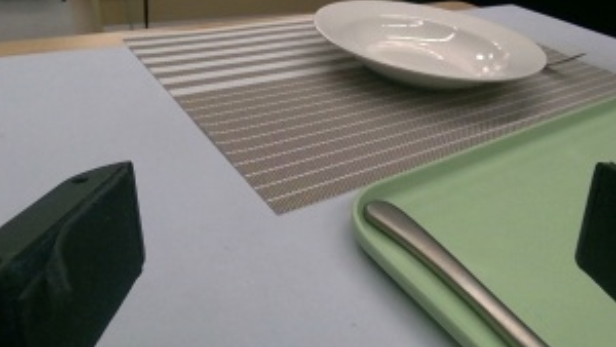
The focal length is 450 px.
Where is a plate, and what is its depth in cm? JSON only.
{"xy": [434, 48], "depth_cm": 46.8}
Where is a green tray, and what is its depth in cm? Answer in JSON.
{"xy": [497, 198], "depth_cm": 26.5}
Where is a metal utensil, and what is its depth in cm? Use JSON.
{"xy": [382, 214], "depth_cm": 22.9}
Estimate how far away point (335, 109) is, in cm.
34.2
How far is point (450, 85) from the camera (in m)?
0.358
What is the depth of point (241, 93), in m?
0.349
